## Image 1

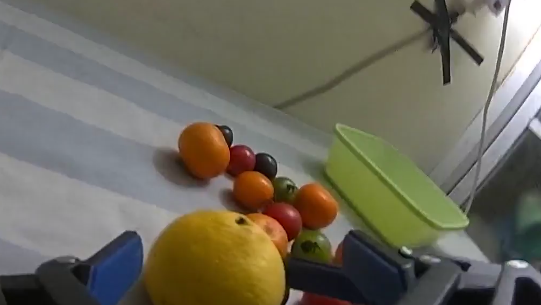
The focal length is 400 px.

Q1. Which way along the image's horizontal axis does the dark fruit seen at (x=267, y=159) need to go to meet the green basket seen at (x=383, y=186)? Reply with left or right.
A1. Right.

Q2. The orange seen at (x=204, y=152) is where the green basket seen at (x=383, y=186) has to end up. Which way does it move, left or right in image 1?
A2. Left.

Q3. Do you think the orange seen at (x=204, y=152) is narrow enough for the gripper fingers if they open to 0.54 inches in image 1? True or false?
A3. False.

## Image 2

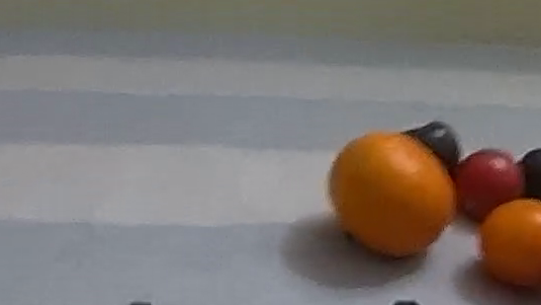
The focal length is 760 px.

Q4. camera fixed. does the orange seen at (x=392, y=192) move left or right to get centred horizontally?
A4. Left.

